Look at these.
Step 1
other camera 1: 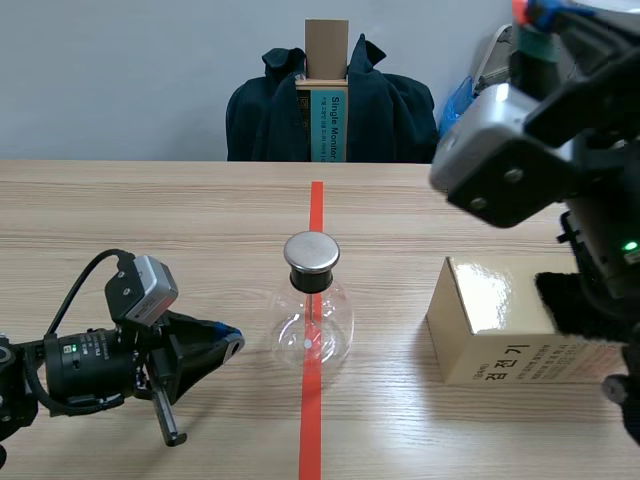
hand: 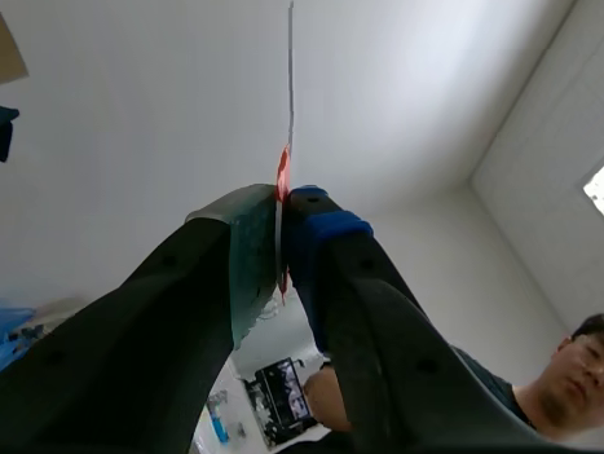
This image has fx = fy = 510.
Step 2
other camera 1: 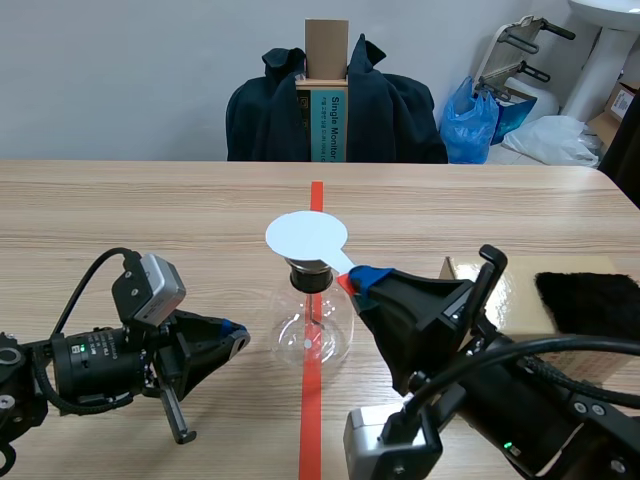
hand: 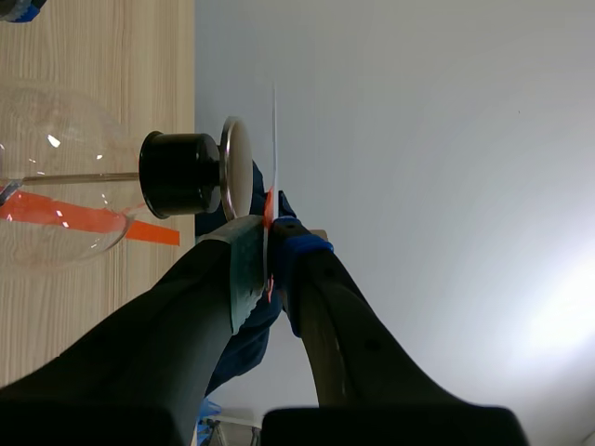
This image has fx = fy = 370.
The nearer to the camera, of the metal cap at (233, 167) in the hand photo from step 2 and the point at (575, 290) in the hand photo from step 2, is the metal cap at (233, 167) in the hand photo from step 2.
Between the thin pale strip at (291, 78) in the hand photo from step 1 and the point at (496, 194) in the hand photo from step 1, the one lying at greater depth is the point at (496, 194) in the hand photo from step 1.
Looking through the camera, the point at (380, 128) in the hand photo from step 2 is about 0.99 m away.
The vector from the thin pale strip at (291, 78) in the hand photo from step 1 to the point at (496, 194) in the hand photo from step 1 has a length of 1.46 m.
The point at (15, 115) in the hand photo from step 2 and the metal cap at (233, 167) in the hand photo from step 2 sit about 0.18 m from each other.
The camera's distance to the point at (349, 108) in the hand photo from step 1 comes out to 1.62 m.
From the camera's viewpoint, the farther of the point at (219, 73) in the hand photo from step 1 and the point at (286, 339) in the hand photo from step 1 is the point at (286, 339) in the hand photo from step 1.
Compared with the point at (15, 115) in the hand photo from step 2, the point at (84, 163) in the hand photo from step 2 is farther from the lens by 0.07 m.
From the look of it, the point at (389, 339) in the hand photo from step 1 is 0.07 m from the camera.
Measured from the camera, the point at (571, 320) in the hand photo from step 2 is 1.40 m away.
